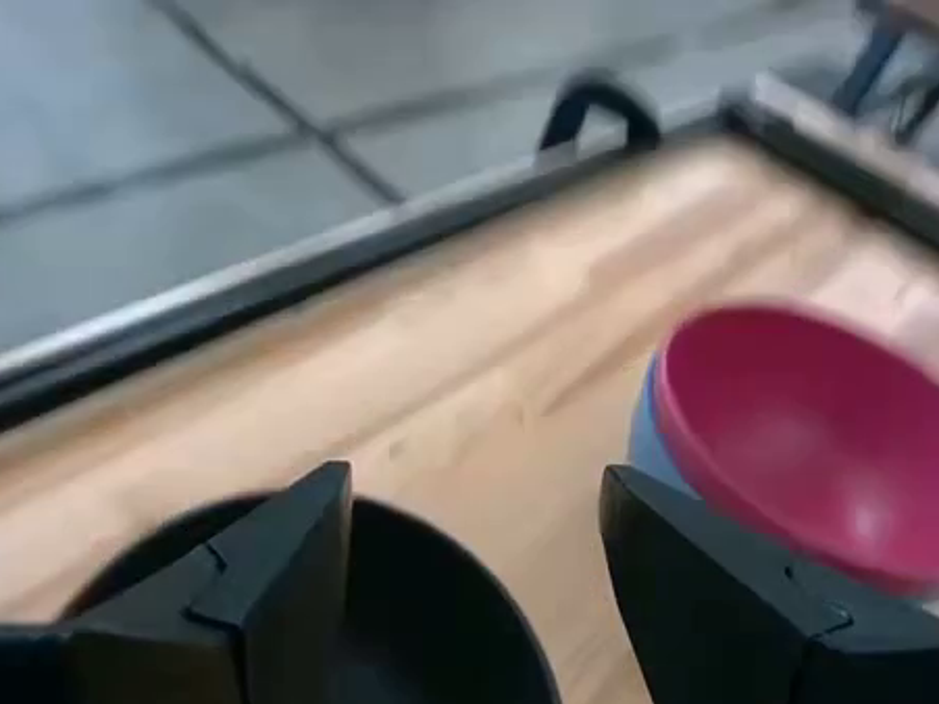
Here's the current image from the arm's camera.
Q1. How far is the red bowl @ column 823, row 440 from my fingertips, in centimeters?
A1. Close to 30.3 centimeters.

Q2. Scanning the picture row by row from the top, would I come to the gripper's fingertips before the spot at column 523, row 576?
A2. Yes.

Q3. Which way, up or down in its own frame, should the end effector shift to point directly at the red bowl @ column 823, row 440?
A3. For pointing at the red bowl @ column 823, row 440, the required vertical shift in the tool frame is down.

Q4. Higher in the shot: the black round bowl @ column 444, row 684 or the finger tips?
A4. In the shot, the finger tips appear higher than the black round bowl @ column 444, row 684.

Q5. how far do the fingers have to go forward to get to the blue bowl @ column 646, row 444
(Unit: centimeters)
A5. That'd be 18.3 centimeters.

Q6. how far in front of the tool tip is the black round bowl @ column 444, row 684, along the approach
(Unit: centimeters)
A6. 9.3 centimeters more.

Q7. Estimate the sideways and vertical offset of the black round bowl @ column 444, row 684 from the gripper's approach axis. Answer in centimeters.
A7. The gripper should go 0.4 centimeters to the left and 12.9 centimeters down.

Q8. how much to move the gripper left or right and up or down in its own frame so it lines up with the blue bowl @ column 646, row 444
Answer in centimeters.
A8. The sideways and vertical offset from the gripper's axis to the blue bowl @ column 646, row 444 is 8.9 centimeters to the right and 7.7 centimeters down.

